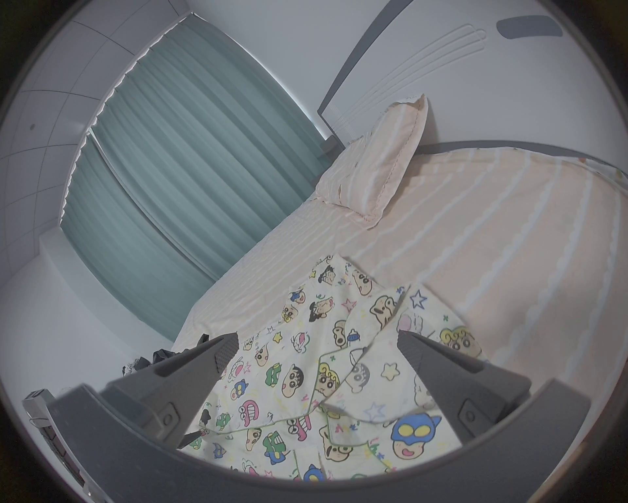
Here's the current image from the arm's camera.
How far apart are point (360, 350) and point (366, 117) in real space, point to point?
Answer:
about 887 millimetres
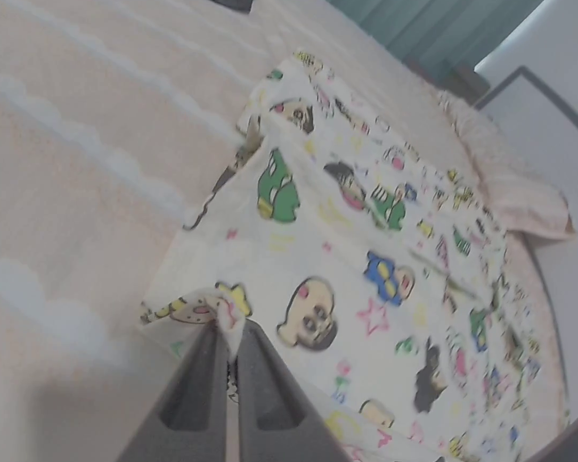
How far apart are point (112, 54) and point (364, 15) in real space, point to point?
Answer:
about 1580 millimetres
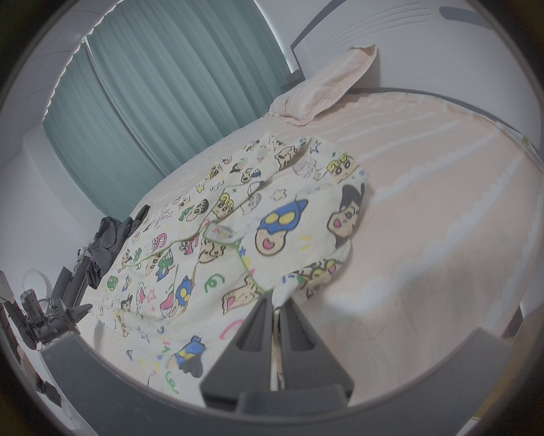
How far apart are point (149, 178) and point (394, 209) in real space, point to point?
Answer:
about 2179 millimetres
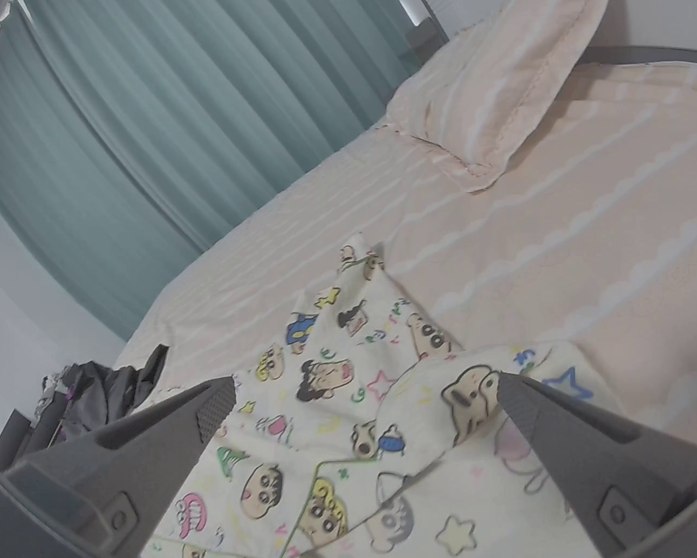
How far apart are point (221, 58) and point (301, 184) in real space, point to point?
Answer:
about 855 millimetres
